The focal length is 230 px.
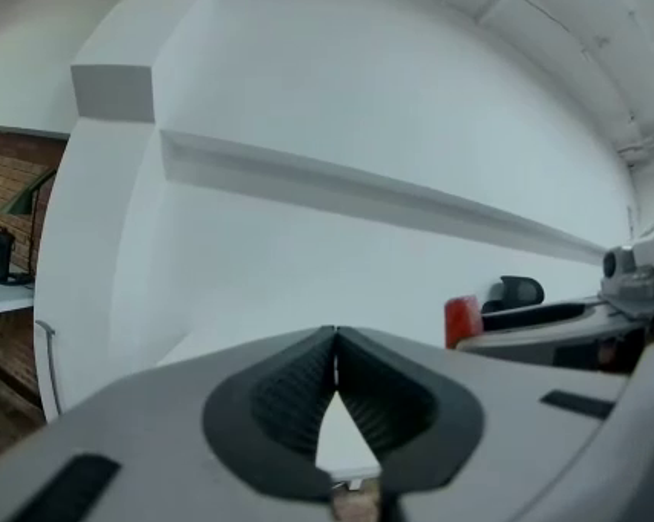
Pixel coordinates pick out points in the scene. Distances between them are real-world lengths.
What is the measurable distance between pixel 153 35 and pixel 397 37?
1147 millimetres

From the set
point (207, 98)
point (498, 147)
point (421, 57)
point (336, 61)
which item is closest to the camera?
point (207, 98)

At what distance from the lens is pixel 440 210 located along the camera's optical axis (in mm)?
1052

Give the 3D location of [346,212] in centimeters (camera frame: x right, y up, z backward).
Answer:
(8.4, 20.6, -95.6)

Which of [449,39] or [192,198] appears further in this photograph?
[449,39]

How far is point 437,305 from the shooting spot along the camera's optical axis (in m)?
1.06

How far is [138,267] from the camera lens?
75.1cm

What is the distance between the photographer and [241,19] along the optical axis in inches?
26.37

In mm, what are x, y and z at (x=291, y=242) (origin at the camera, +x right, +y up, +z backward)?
(-140, 71, -913)

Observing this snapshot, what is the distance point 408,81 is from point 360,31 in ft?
1.23

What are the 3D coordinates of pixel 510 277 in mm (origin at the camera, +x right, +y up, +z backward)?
(988, -131, -1062)

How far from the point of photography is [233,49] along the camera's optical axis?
0.68m

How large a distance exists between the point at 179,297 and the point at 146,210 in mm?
352

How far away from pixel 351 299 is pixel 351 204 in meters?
0.40

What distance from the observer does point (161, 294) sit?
81.6 cm

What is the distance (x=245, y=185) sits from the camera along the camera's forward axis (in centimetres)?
87.0

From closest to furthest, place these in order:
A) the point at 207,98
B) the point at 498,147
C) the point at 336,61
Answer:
1. the point at 207,98
2. the point at 336,61
3. the point at 498,147

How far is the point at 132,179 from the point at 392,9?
160.5cm

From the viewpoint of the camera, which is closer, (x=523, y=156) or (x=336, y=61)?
(x=336, y=61)

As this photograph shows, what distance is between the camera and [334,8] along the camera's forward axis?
0.76m

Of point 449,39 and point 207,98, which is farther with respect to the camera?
point 449,39

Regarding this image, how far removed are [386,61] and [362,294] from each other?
1.10 meters

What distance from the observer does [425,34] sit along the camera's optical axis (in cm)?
86.8
